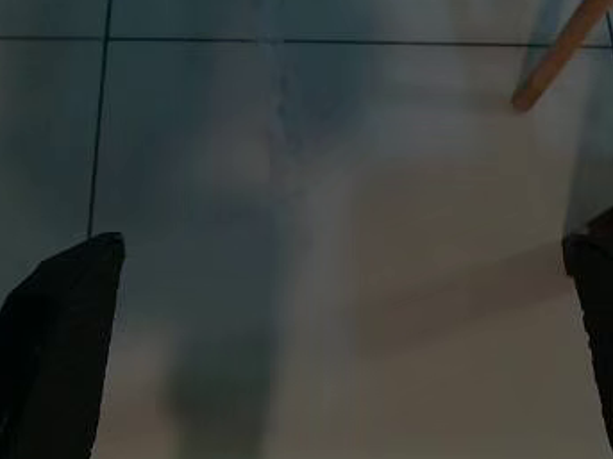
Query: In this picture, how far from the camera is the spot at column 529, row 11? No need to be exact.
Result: 842 mm.
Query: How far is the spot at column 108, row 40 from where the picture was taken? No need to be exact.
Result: 798 mm.
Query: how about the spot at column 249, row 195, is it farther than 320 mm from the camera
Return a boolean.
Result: True
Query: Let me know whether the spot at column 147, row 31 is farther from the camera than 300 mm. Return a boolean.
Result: True
